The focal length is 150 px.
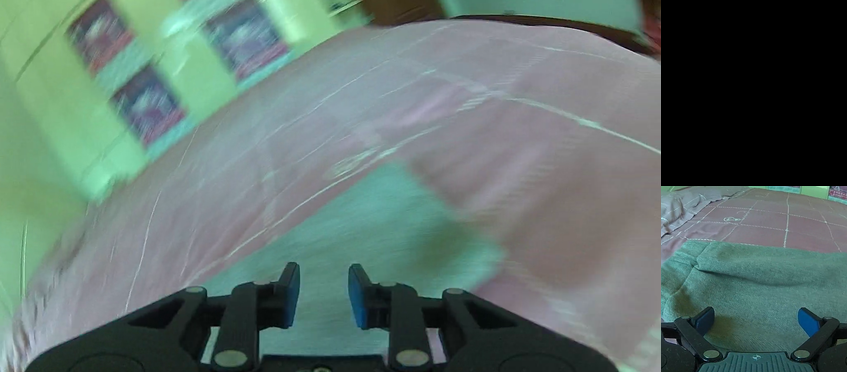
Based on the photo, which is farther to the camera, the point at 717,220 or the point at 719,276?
the point at 717,220

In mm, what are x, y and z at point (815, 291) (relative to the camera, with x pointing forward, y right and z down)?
(211, 87, 19)

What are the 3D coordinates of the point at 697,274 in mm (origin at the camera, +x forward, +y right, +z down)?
(196, -74, -5)

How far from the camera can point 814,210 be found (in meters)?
0.66

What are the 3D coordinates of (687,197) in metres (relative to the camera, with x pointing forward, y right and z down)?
(0.586, -0.301, -0.360)

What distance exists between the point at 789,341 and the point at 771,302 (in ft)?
0.19

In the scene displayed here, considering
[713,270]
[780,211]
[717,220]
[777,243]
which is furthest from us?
[780,211]

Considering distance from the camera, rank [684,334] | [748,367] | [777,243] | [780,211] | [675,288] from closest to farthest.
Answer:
[748,367], [684,334], [675,288], [777,243], [780,211]

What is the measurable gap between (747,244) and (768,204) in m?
0.48

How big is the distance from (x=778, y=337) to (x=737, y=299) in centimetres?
7.0

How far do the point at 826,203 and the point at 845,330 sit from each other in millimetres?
1115

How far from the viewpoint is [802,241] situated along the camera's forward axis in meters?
0.38

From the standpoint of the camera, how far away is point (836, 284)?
0.732 feet

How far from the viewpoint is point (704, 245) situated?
0.811 ft

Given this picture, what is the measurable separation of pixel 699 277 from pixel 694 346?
5.45 inches

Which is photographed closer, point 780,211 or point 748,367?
point 748,367

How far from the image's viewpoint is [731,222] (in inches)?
18.41

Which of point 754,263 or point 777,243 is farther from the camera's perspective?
point 777,243

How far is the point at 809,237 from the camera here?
405mm

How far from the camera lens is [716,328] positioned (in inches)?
6.13

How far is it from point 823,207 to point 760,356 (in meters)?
0.94

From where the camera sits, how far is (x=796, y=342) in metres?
0.15

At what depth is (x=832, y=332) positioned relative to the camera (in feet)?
0.26
